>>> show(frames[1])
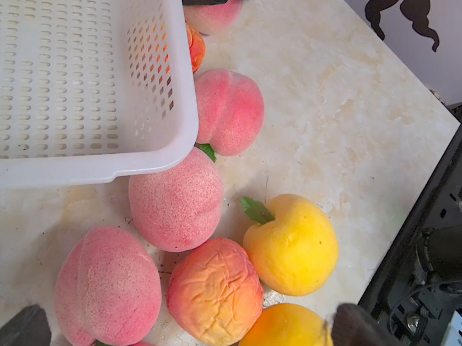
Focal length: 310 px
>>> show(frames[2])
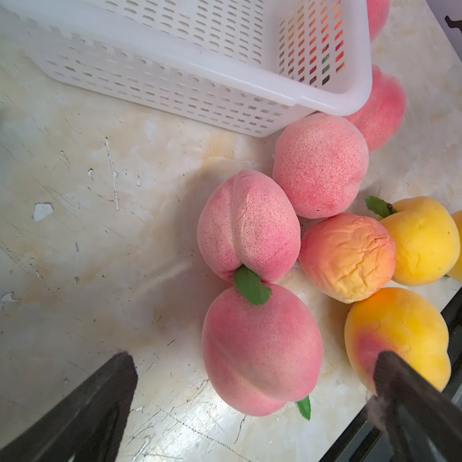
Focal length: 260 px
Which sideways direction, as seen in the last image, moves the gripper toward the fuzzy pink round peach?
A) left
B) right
B

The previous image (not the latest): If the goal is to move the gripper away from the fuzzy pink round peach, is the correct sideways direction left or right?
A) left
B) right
B

